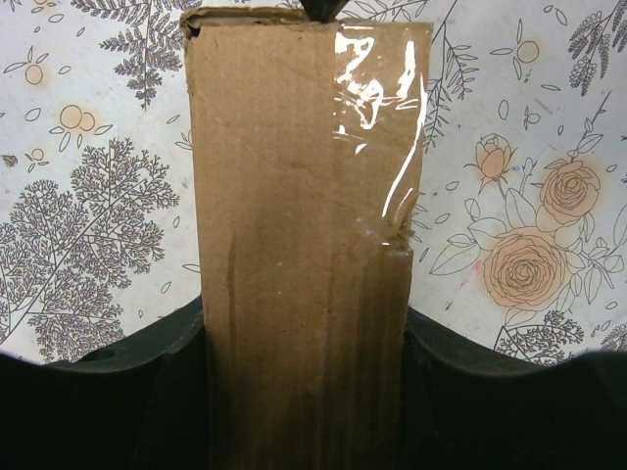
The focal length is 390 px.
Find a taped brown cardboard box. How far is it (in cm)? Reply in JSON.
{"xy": [308, 110], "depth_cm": 8.0}
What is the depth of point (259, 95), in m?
0.081
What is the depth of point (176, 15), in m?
0.166
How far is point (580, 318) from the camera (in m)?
0.184
